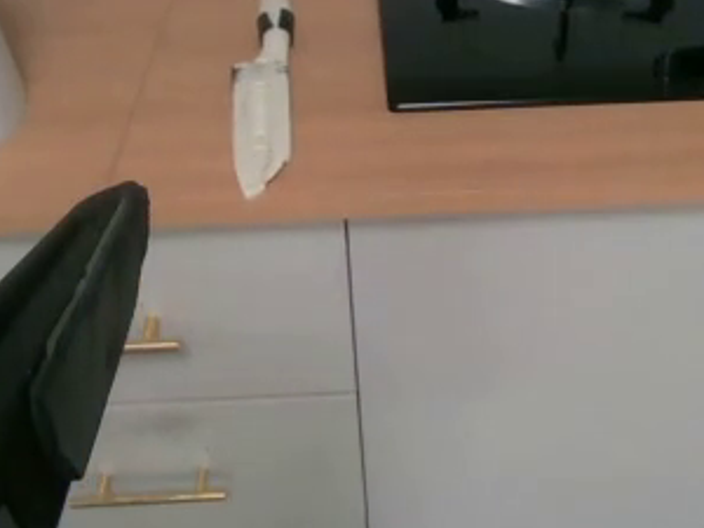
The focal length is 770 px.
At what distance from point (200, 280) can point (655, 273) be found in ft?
1.079

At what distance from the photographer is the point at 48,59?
2.060 feet

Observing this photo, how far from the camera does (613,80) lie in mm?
562

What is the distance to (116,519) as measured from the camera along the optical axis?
2.782 feet

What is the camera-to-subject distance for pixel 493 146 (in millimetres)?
521

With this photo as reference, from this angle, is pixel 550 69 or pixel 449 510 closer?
pixel 550 69

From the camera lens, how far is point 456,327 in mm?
601

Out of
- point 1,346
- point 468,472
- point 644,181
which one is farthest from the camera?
point 468,472

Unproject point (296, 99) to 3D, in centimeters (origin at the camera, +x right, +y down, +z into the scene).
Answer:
(-4.2, -12.2, 56.8)

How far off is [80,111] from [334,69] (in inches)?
7.58

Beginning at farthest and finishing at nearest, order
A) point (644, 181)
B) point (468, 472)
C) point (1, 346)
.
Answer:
1. point (468, 472)
2. point (644, 181)
3. point (1, 346)

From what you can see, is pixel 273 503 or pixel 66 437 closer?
pixel 66 437

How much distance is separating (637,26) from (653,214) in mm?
200

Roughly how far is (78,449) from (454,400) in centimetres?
60.0

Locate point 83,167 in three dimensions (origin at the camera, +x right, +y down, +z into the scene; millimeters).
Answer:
(-183, -66, 525)

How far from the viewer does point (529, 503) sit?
2.735 ft

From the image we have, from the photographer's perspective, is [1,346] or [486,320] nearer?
[1,346]

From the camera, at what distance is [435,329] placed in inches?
23.74

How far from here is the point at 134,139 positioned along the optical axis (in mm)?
543

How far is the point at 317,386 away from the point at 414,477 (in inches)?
7.35

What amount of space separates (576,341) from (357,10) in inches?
13.24

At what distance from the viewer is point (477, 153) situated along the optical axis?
51.6 centimetres

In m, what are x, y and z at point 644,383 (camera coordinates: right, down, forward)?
(0.252, 0.104, 0.663)
